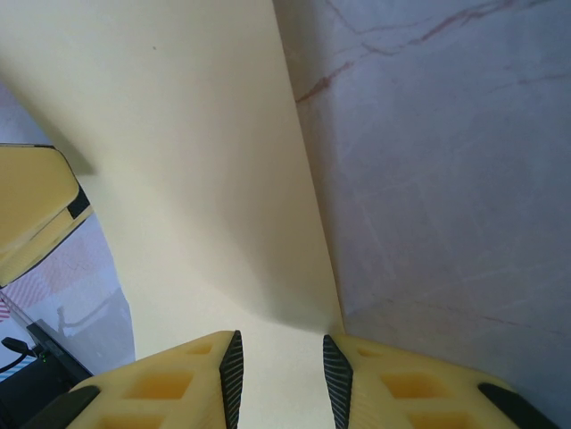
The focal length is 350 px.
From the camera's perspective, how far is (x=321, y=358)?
94mm

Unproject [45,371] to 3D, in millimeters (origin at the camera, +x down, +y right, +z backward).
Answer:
(177, -269, -395)

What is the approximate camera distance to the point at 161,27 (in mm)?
79

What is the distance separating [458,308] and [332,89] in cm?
4.5

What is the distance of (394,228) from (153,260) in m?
0.10

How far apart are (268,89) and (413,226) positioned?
38mm

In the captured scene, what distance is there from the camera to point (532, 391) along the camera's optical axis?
0.06 meters

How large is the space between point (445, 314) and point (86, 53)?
4.64 inches

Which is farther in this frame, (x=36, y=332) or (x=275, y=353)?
(x=36, y=332)

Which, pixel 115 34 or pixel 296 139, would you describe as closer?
pixel 296 139

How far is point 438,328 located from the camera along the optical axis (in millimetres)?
68

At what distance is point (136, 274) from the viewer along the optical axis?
0.499 ft

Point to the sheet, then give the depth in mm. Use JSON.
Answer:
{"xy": [196, 179], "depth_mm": 95}

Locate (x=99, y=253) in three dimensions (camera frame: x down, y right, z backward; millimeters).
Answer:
(19, -92, -177)

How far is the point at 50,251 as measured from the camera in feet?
0.48

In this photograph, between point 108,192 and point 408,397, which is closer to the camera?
point 408,397

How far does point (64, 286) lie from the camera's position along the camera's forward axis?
26.0cm

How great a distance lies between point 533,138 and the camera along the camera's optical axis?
1.81 inches
